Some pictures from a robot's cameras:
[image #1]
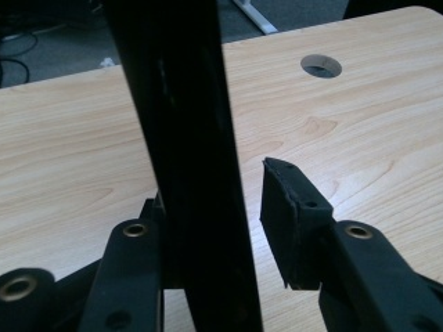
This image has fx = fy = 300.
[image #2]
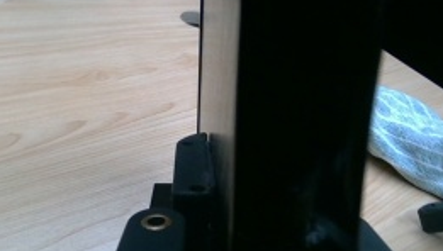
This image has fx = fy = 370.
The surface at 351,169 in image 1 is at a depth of 0.281 m.
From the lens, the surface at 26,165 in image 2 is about 0.244 m away.
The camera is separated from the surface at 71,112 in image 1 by 0.298 m.
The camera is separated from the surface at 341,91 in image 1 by 0.349 m.
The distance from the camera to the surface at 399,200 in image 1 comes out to 0.265 m.
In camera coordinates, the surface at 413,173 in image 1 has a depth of 0.283 m.
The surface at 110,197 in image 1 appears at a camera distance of 0.243 m.
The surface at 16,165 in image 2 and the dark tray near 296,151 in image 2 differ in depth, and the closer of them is the dark tray near 296,151 in image 2.
